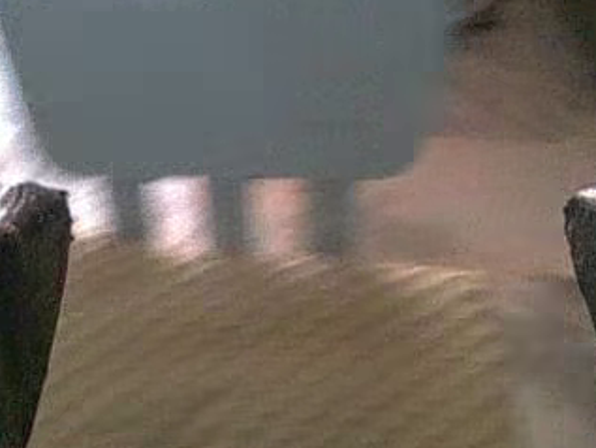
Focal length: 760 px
Given point column 23, row 249 and point column 314, row 272, return the one closer to the camera.
Answer: point column 23, row 249
Guess how far point column 136, row 66 is from the lens.
Answer: 596mm
From this vantage point, how far off is point column 313, row 319?
Answer: 598mm
What's the depth to point column 205, row 296?
Answer: 611mm
